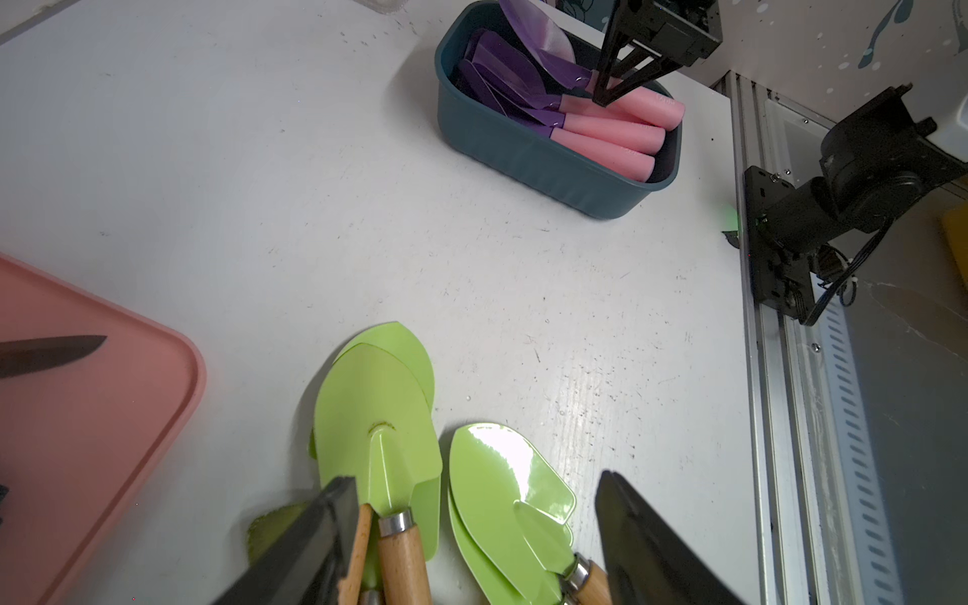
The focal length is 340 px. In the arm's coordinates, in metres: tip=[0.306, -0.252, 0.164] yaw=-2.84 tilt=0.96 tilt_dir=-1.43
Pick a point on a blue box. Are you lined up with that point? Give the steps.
Blue box: pixel (550, 162)
Going straight down, the gripper lands at: (433, 483)
Error right in the image ≈ 0.089 m
Error up in the image ≈ 0.239 m
Image right, in the arm's axes = (cos(yaw), sin(yaw)) = (cos(-2.84), sin(-2.84)) = (-0.955, -0.297)
Image up, in the arm's axes = (-sin(yaw), cos(yaw)) = (0.297, -0.955)
Move = error right * image right + error up * image up = 0.089 * (-0.955, -0.297) + 0.239 * (0.297, -0.955) = (-0.014, -0.255) m
New position = tip + move = (0.306, -0.252) + (-0.014, -0.255) = (0.292, -0.507) m
Length of the move = sqrt((-0.014)^2 + (-0.255)^2) = 0.255 m
Lined up (within 0.02 m)? 0.255 >= 0.02, so no
